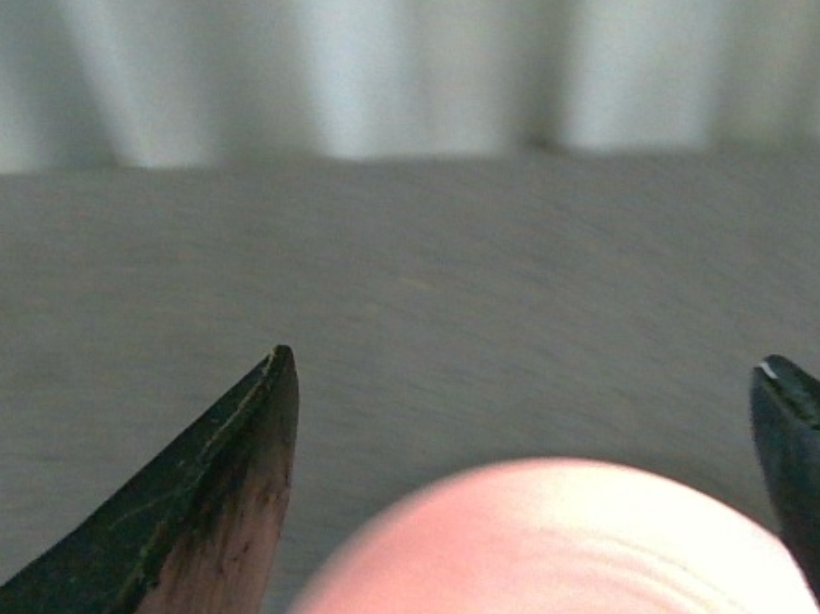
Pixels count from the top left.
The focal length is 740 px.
The lateral correction needed for the plate located at (553, 564) is to the right.
The forward distance from the fingertips along the tool axis to the plate located at (553, 564) is 4.7 in.
In the camera picture, the vertical way to aim at the plate located at (553, 564) is down.
